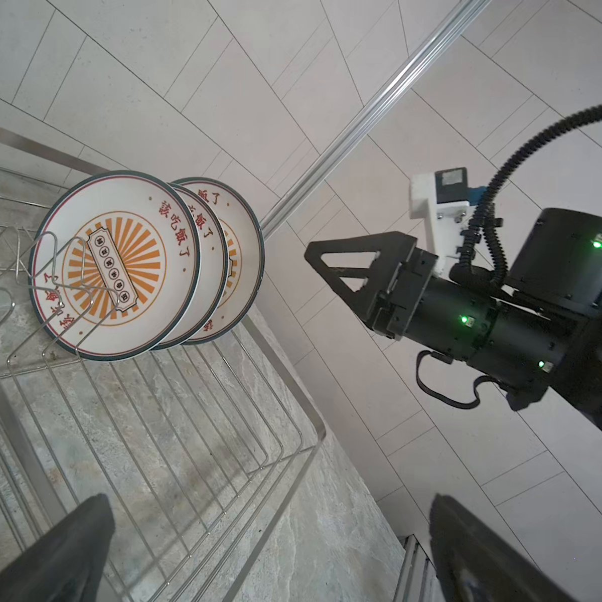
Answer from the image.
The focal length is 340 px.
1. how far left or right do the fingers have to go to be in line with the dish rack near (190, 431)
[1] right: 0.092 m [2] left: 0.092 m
[2] left: 0.092 m
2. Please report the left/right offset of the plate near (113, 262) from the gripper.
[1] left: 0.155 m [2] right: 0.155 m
[1] left: 0.155 m
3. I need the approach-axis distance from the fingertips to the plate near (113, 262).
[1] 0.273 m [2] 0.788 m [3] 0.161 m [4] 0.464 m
[1] 0.273 m
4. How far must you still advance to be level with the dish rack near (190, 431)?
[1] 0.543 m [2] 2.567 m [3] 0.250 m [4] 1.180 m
[3] 0.250 m
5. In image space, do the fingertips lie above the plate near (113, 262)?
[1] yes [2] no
[2] no
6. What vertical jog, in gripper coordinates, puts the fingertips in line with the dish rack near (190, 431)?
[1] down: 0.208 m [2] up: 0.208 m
[1] down: 0.208 m
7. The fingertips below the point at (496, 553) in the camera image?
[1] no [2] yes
[1] no
